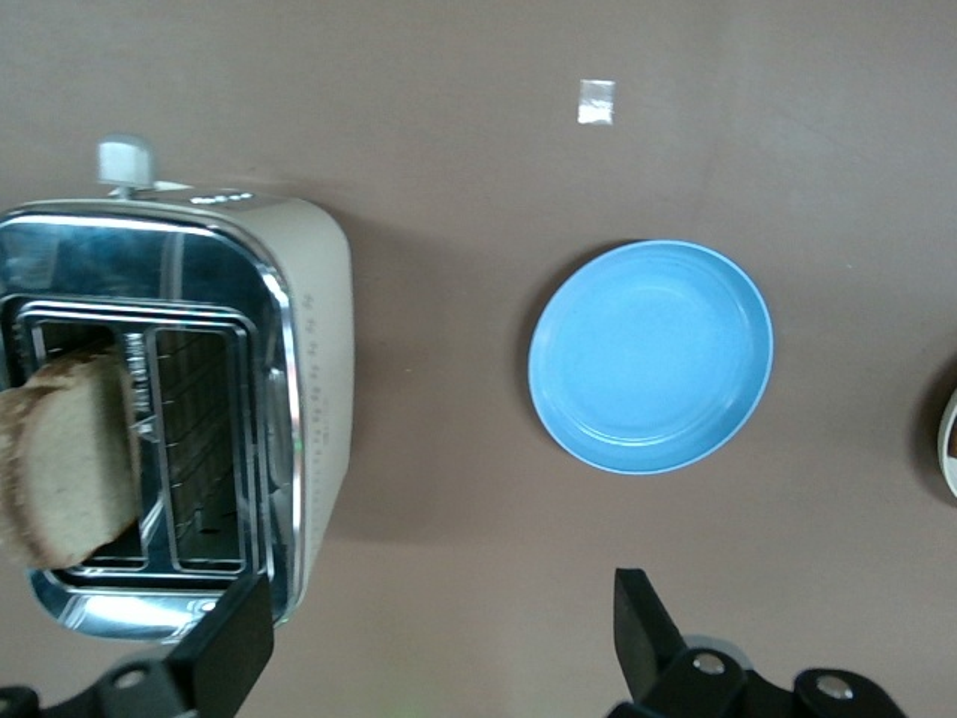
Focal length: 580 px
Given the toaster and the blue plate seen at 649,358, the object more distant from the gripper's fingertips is the blue plate.
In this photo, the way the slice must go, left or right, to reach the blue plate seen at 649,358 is right.
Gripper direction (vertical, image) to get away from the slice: down.
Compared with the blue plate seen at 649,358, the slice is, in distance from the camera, closer.
